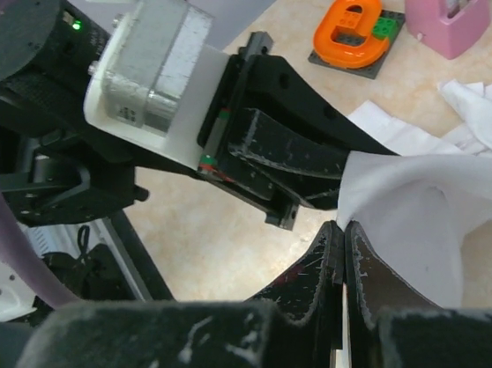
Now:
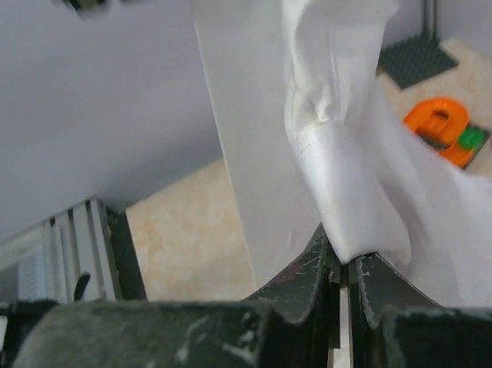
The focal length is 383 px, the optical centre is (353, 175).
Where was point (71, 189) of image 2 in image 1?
hidden
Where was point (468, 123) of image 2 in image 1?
[381, 12]
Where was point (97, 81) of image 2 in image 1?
hidden
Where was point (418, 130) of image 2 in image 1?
[336, 29]
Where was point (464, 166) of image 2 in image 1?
[381, 57]
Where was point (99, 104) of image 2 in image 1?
hidden
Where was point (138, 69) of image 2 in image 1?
hidden
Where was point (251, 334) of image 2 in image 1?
on the gripper
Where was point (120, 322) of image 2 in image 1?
on the gripper
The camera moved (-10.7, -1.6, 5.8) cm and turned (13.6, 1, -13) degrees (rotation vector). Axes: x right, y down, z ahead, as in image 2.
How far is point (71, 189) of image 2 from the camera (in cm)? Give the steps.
Match in image 1: hidden, so can't triangulate
Estimated depth ≈ 63.1 cm
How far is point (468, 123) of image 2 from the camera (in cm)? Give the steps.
Match in image 1: (381, 12)
Lens distortion: small
Corrected for the turn = (381, 12) rotated by (-13.6, -1, 13) degrees = (396, 119)
Parallax in x = 396 - 468 = -72 px
Pixels from centre = 396 - 353 = 43 px
Depth = (focal length × move right - pixels from centre × move ahead) / parallax = (383 × (-10.7) - 43 × 5.8) / (-72) = (-4098.1 - 249.4) / (-72) = -4347.5 / (-72) = 60.4 cm
